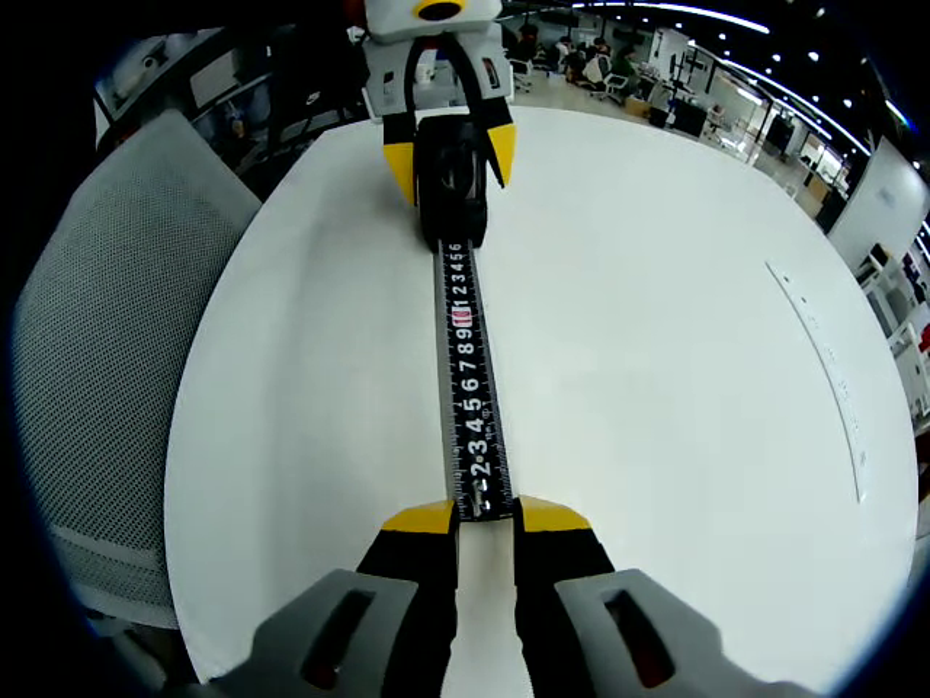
The estimated width of the tape measure at <475, 451> is 2 cm.
